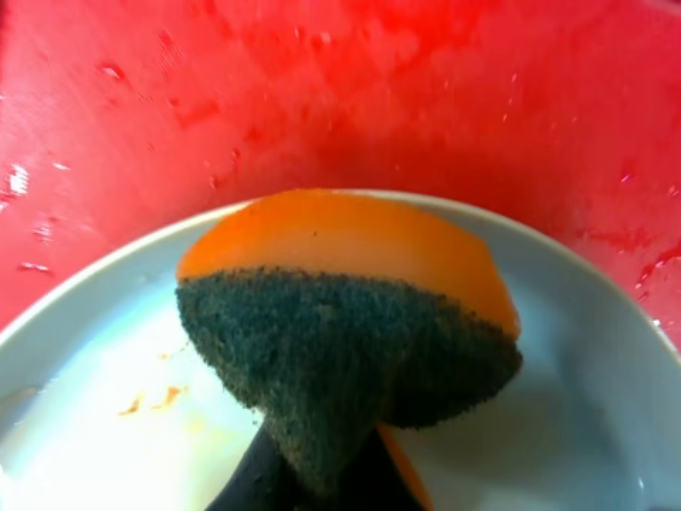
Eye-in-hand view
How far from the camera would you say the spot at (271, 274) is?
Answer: It's roughly 7.1 cm from the lens.
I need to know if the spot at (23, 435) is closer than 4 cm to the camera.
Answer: no
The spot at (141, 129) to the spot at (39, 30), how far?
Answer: They're about 2.9 cm apart.
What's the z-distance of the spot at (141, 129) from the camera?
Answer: 10.1 cm or so.
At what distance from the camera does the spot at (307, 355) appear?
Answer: Roughly 6.8 cm.
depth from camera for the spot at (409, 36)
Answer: The camera is 11.2 cm from the spot at (409, 36).
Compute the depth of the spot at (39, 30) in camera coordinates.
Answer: Its depth is about 9.6 cm.
